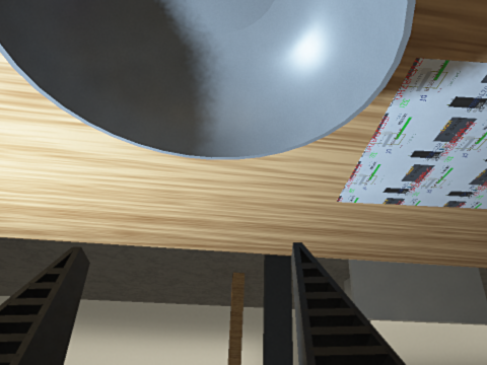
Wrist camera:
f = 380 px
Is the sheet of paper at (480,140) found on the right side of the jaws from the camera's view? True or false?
true
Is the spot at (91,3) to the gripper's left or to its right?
left
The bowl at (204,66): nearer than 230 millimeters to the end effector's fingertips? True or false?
true
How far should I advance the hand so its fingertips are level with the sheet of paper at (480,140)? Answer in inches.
6.9 inches
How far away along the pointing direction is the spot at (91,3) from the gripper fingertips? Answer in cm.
13.1 centimeters
